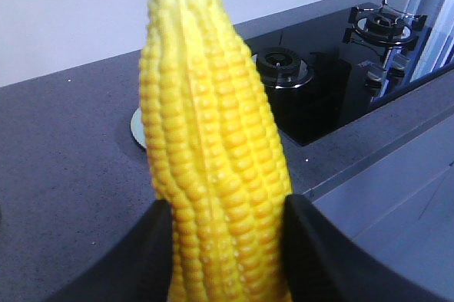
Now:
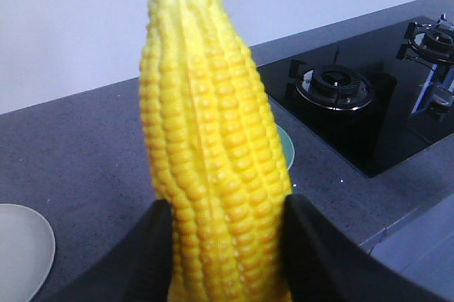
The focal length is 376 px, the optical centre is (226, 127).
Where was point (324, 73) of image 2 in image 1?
[268, 55]
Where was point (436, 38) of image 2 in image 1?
[377, 22]
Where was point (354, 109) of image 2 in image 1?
[296, 86]
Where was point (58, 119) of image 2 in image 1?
[10, 103]
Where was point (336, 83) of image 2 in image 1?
[277, 64]
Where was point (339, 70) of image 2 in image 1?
[282, 52]
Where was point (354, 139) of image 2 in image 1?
[291, 113]
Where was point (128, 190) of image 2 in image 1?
[74, 164]
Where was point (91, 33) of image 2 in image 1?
[40, 20]
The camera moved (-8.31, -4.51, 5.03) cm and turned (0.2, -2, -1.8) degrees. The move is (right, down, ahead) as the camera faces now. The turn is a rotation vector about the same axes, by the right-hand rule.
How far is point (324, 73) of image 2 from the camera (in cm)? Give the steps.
Match in image 1: (268, 55)
Lens distortion: small
Corrected for the turn = (268, 55) rotated by (-0.2, 2, 1.8) degrees = (284, 58)
Parallax in x = 284 - 324 = -40 px
Pixels from centre = 284 - 226 = 58 px
Depth = (focal length × move right - pixels from centre × move ahead) / parallax = (376 × (-8.31) - 58 × 5.03) / (-40) = (-3124.56 - 291.74) / (-40) = -3416.3 / (-40) = 85.4 cm
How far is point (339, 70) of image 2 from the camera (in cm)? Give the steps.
Match in image 1: (282, 52)
Lens distortion: small
Corrected for the turn = (282, 52) rotated by (-0.2, 2, 1.8) degrees = (298, 55)
Parallax in x = 298 - 339 = -41 px
Pixels from centre = 298 - 226 = 72 px
Depth = (focal length × move right - pixels from centre × move ahead) / parallax = (376 × (-8.31) - 72 × 5.03) / (-41) = (-3124.56 - 362.16) / (-41) = -3486.72 / (-41) = 85.0 cm
